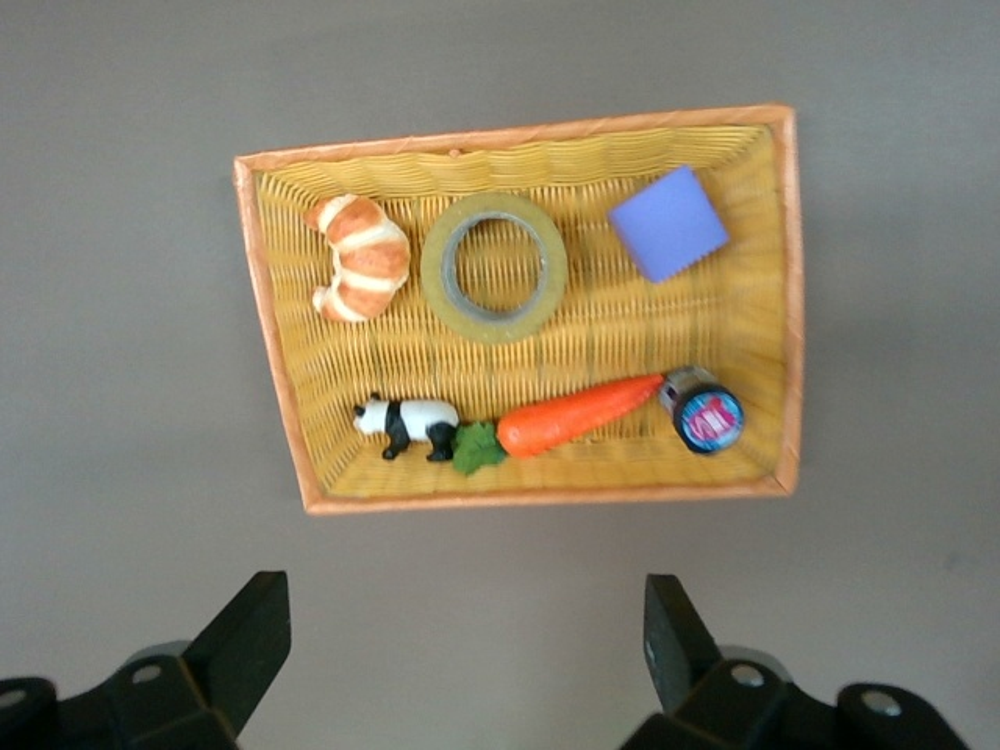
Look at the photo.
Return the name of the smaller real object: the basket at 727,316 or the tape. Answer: tape
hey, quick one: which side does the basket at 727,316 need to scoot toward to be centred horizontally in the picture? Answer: left
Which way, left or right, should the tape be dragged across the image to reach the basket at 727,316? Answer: right
